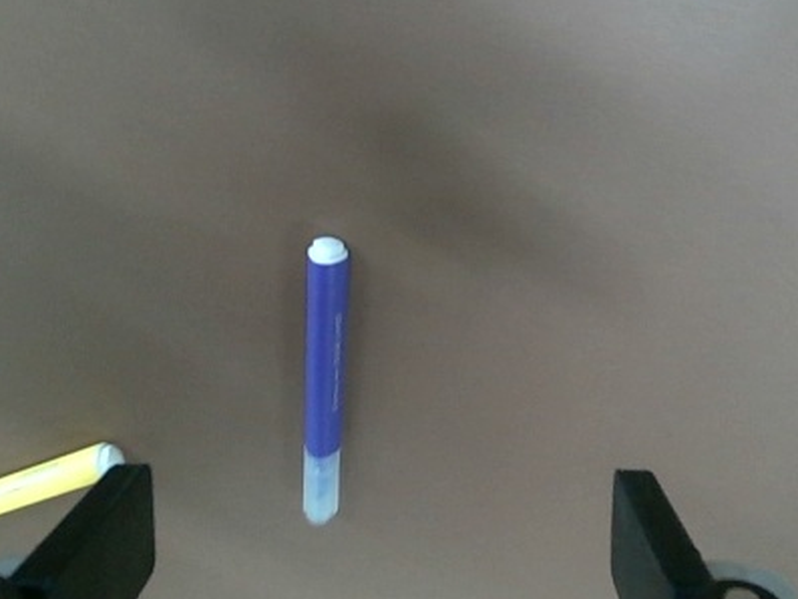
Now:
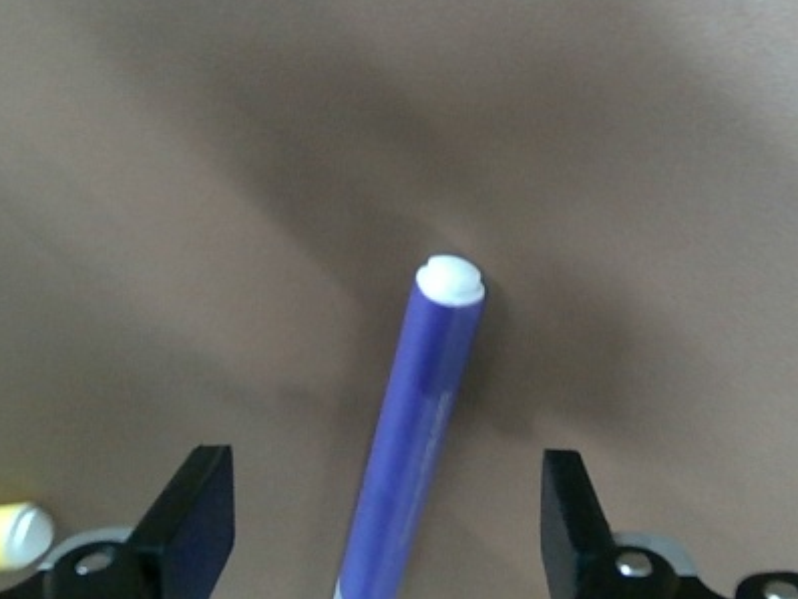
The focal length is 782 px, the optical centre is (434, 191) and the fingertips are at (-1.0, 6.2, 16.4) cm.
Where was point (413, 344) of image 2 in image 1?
[314, 289]
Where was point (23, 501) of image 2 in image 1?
[99, 442]
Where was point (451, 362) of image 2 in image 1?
[336, 292]
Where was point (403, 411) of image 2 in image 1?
[315, 323]
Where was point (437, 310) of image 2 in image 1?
[320, 268]
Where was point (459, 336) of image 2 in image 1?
[337, 277]
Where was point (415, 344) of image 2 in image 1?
[315, 289]
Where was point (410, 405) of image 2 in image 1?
[319, 322]
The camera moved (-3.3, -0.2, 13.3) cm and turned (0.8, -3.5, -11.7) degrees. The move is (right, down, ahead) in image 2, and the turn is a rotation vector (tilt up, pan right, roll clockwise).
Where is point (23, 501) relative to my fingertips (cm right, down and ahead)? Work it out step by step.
Same point in image 1: (99, 442)
Lens distortion: small
Without the rotation = (99, 442) rotated by (-0.8, 3.5, 11.7) degrees = (109, 381)
Shift in y = 381 - 501 = -120 px
Pixels from centre = 381 - 191 = 190 px
Depth = (focal length * move down - pixels from centre * move ahead) / shift = (782 * (-0.2) - 190 * 13.3) / (-120) = (-156.4 - 2527) / (-120) = -2683.4 / (-120) = 22.4 cm
Right of the camera: about -11.9 cm
Down from the camera: about 9.0 cm
Offset = (right, down, depth) - fingertips = (-11.9, 9.0, 22.4) - (-1.0, 6.2, 16.4) = (-10.9, 2.8, 6.0) cm
Between the fingers? no
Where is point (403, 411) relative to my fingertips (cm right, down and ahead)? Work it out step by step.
Same point in image 1: (315, 323)
Lens distortion: small
Without the rotation = (315, 323) rotated by (-0.8, 3.5, 11.7) degrees = (338, 311)
Shift in y = 311 - 411 = -100 px
Pixels from centre = 311 - 191 = 120 px
Depth = (focal length * move down - pixels from centre * move ahead) / shift = (782 * (-0.2) - 120 * 13.3) / (-100) = (-156.4 - 1596) / (-100) = -1752.4 / (-100) = 17.5 cm
Right of the camera = (x - centre x) * depth / focal length = (403 - 434) * 17.5 / 782 = -0.7 cm
Down from the camera = (y - centre y) * depth / focal length = (411 - 191) * 17.5 / 782 = 4.9 cm
Offset = (right, down, depth) - fingertips = (-0.7, 4.9, 17.5) - (-1.0, 6.2, 16.4) = (0.3, -1.3, 1.1) cm
Between the fingers? maybe
